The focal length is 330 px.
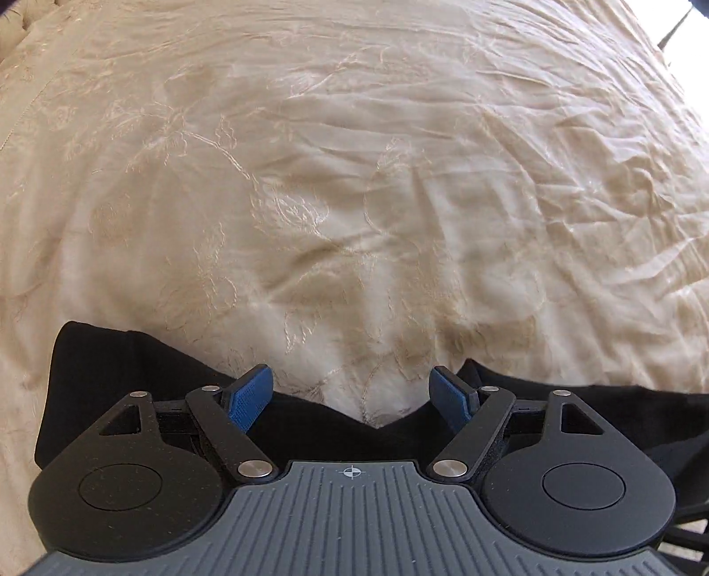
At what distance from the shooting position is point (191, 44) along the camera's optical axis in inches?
11.69

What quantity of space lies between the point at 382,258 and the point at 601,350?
18.1 centimetres

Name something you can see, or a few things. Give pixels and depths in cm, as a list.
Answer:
- cream embroidered bedspread (354, 199): 21.8 cm

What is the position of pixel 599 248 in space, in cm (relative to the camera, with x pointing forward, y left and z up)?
(21.9, -21.0, 3.9)

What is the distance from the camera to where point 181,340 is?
7.50 inches

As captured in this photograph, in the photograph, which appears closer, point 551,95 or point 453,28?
point 551,95

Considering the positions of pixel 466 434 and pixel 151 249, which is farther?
pixel 151 249

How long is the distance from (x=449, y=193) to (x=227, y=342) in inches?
7.11

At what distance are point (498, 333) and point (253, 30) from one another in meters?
0.429

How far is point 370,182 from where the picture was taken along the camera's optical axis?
22.2 centimetres

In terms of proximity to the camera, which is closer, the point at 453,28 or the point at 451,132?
the point at 451,132

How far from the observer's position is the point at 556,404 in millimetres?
80

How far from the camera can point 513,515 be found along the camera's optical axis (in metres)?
0.044

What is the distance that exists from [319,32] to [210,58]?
0.430ft

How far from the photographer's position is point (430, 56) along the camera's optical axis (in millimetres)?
280

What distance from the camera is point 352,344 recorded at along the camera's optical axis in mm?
192

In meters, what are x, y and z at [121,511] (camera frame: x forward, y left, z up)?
(0.039, 0.043, -0.041)

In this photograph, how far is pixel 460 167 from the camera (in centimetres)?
22.8
